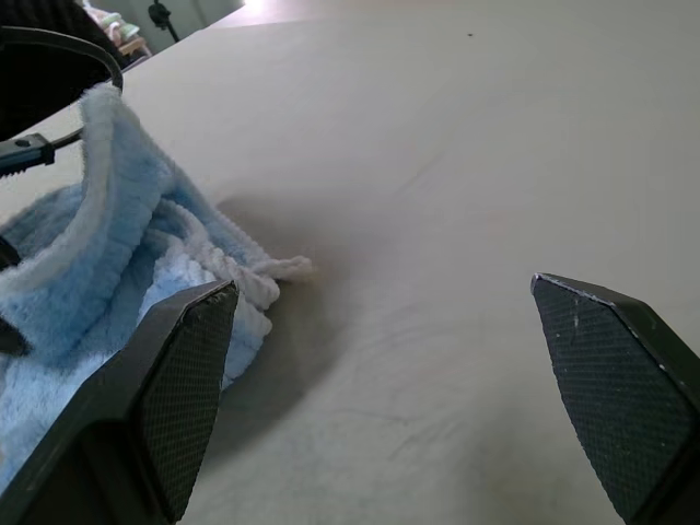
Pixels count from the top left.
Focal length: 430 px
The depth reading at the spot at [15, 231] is 0.196 meters.
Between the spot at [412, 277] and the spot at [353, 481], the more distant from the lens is the spot at [412, 277].
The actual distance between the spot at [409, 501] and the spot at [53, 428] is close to 0.099 meters.
